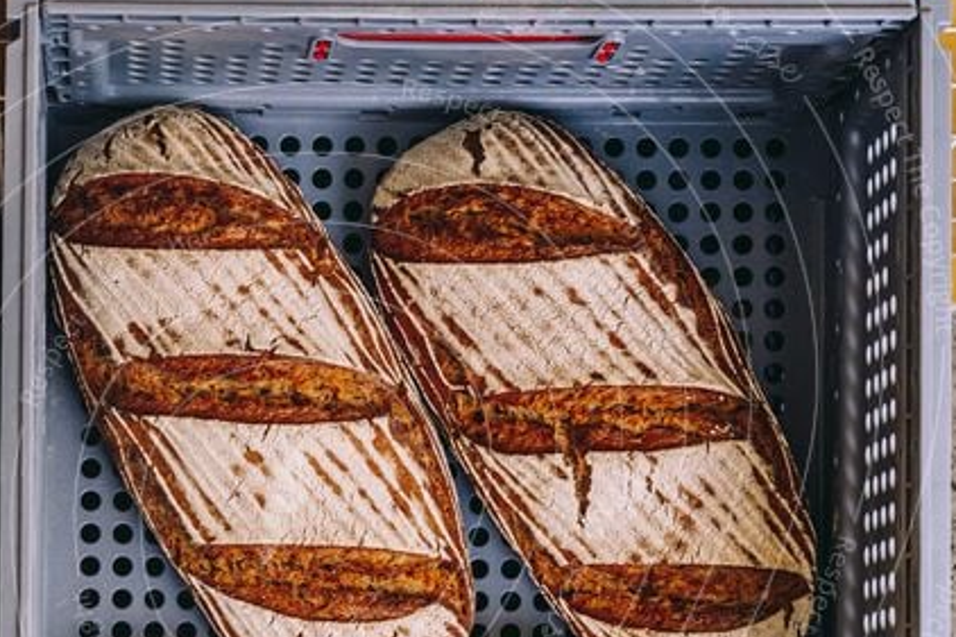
[request] Camera distance of the crate handle slot @ (465, 41)? (in cm)
[reply] I'd say 93.3 cm.
[request] Compute the real length of the crate handle slot @ (465, 41). (in cm)
[reply] Roughly 12.4 cm.
